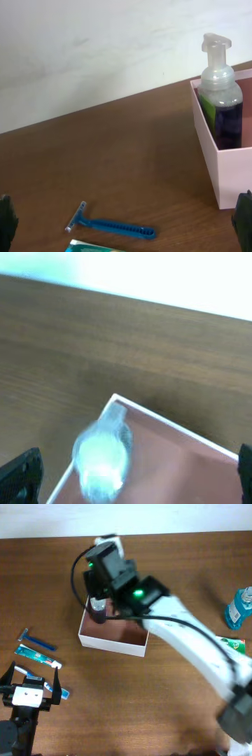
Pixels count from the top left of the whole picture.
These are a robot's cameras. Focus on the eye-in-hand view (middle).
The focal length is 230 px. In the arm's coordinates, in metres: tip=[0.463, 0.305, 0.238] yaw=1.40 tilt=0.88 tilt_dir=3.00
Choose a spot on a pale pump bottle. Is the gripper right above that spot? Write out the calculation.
Pale pump bottle: pixel (100, 458)
Going straight down, the gripper lands at: (138, 478)
Offset right in the picture ≈ -0.025 m
Offset up in the picture ≈ 0.009 m
Picture right, in the arm's axes = (cos(yaw), sin(yaw)) = (cos(1.40), sin(1.40)) = (0.170, 0.985)
Picture up, in the arm's axes = (-sin(yaw), cos(yaw)) = (-0.985, 0.170)
Move = offset right × picture right + offset up × picture up = -0.025 × (0.170, 0.985) + 0.009 × (-0.985, 0.170) = (-0.013, -0.023) m
Goal = tip + move = (0.463, 0.305) + (-0.013, -0.023) = (0.450, 0.282) m
Length of the move = √((-0.013)² + (-0.023)²) = 0.026 m
Lined up (within 0.02 m)? 0.026 ≥ 0.02, so no
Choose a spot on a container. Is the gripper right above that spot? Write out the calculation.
Container: pixel (190, 476)
Going straight down, the gripper lands at: (138, 478)
Offset right in the picture ≈ 0.072 m
Offset up in the picture ≈ 0.003 m
Picture right, in the arm's axes = (cos(yaw), sin(yaw)) = (cos(1.40), sin(1.40)) = (0.170, 0.985)
Picture up, in the arm's axes = (-sin(yaw), cos(yaw)) = (-0.985, 0.170)
Move = offset right × picture right + offset up × picture up = 0.072 × (0.170, 0.985) + 0.003 × (-0.985, 0.170) = (0.009, 0.071) m
Goal = tip + move = (0.463, 0.305) + (0.009, 0.071) = (0.472, 0.376) m
Length of the move = √(0.009² + 0.071²) = 0.072 m
Lined up (within 0.02 m)? 0.072 ≥ 0.02, so no
